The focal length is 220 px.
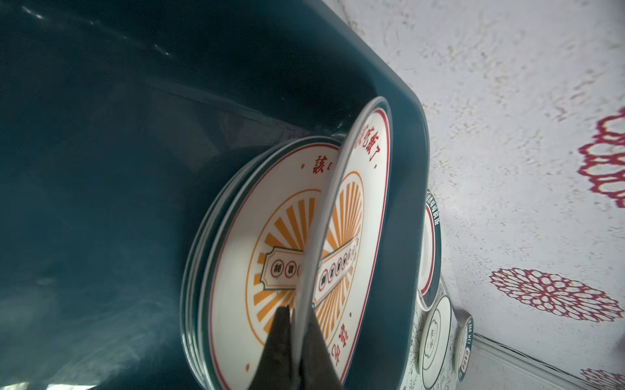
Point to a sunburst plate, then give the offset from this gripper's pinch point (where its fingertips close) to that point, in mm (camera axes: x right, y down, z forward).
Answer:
[368, 209], offset (63, -38, 89)

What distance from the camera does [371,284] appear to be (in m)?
0.22

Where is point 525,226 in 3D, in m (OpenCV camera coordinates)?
(0.361, 0.048, 0.338)

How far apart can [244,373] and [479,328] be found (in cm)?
95.8

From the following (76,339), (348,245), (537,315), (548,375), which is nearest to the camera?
(76,339)

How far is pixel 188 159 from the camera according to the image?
0.422 feet

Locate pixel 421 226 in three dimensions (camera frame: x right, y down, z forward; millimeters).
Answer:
(116, 29, 197)

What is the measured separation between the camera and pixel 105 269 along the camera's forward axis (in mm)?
109

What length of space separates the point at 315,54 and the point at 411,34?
17.7cm

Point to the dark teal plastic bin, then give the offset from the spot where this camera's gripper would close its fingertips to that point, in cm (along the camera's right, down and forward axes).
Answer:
[101, 169], offset (-9.1, -6.2, 1.1)

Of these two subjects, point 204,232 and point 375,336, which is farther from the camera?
point 375,336

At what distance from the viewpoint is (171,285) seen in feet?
0.42

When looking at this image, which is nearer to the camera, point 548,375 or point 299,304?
point 299,304

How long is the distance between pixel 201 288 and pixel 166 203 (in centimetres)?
5.0

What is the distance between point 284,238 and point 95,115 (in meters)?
0.11

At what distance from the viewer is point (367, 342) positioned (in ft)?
0.69

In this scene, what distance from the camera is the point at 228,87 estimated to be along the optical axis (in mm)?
137

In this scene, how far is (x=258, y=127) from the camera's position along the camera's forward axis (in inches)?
6.15

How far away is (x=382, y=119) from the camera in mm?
147
